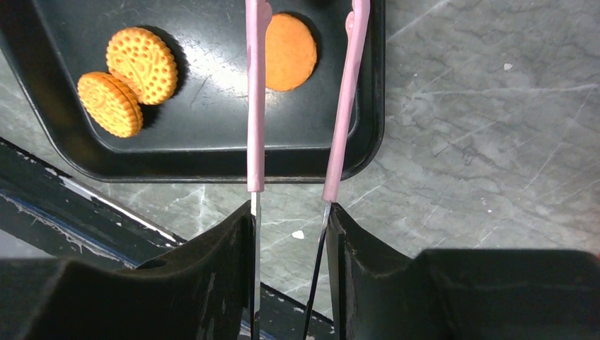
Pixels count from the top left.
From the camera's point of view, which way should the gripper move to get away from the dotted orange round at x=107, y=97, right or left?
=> right
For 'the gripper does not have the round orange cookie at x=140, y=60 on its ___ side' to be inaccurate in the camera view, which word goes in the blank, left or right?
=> left
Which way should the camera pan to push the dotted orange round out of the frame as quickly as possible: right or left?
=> right
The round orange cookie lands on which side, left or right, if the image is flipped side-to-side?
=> right
